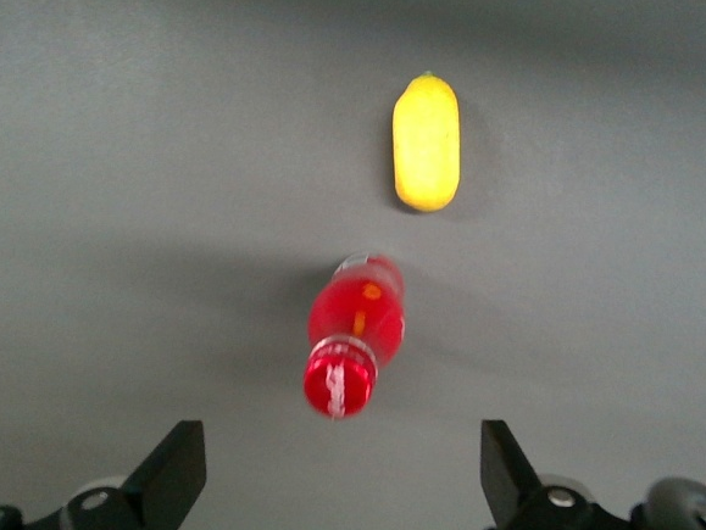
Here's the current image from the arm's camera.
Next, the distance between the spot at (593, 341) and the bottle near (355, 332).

22.8 centimeters.

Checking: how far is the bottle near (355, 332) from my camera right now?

19.9 centimeters.

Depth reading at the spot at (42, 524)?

9.9 centimeters.

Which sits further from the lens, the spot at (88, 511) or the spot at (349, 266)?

The spot at (349, 266).

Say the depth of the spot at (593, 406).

34.9 centimeters.

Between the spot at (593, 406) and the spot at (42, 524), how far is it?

35.6 centimeters.

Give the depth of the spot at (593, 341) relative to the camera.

34.0 centimeters.

